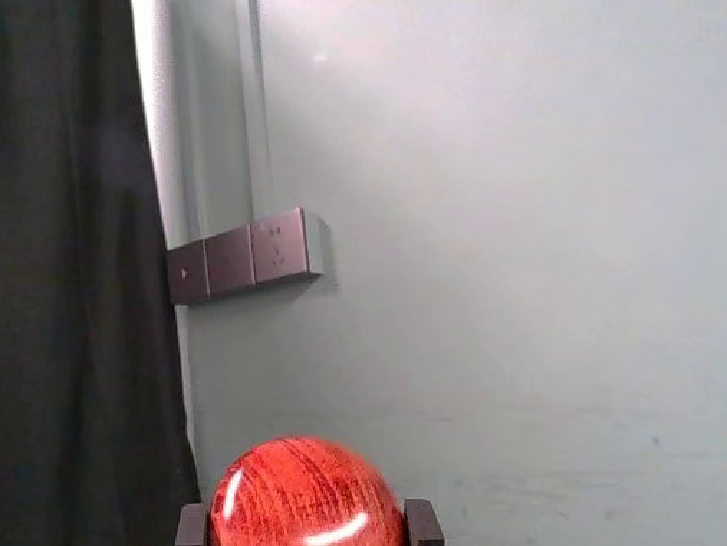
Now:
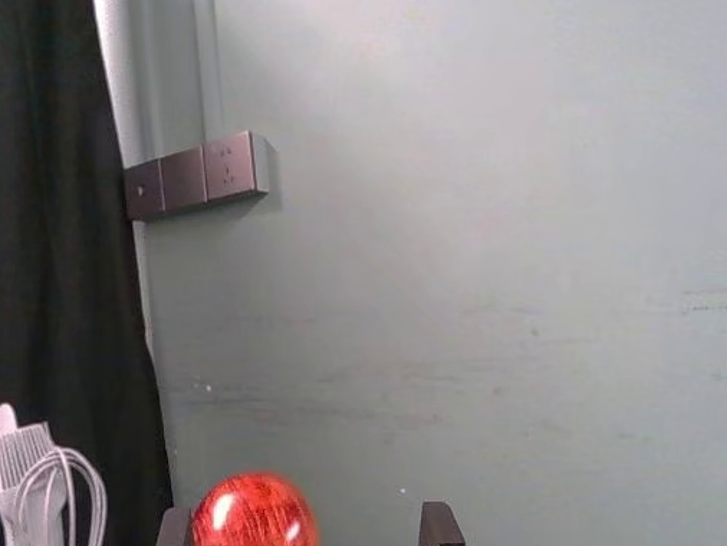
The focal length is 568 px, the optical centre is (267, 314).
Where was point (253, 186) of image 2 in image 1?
[306, 267]
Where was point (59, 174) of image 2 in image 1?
[100, 257]
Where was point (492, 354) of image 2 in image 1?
[601, 467]
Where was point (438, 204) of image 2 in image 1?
[523, 286]
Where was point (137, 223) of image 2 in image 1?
[180, 307]
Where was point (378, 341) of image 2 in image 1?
[455, 445]
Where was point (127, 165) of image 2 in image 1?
[170, 247]
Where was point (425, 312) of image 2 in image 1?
[513, 413]
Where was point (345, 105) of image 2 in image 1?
[407, 178]
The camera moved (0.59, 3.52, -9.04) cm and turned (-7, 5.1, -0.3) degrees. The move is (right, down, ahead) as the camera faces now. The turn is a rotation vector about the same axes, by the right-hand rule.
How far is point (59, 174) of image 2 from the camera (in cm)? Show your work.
Match in image 1: (100, 257)
Lens distortion: small
Corrected for the turn = (100, 257) rotated by (7, -5.1, 0.3) degrees = (40, 182)
Disparity in x = 40 - 59 = -19 px
Pixels from centre = 40 - 267 = -227 px
Depth = (focal length * move right - pixels from centre * move ahead) / disparity = (568 * 0.59 - (-227) * (-9.04)) / (-19) = (335.12 - 2052.08) / (-19) = -1716.96 / (-19) = 90.4 cm
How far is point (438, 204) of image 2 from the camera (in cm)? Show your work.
Match in image 1: (523, 286)
Lens distortion: small
Corrected for the turn = (523, 286) rotated by (7, -5.1, 0.3) degrees = (468, 219)
Disparity in x = 468 - 438 = 30 px
Pixels from centre = 468 - 267 = 201 px
Depth = (focal length * move right - pixels from centre * move ahead) / disparity = (568 * 0.59 - 201 * (-9.04)) / 30 = (335.12 - (-1817.04)) / 30 = 2152.16 / 30 = 71.7 cm
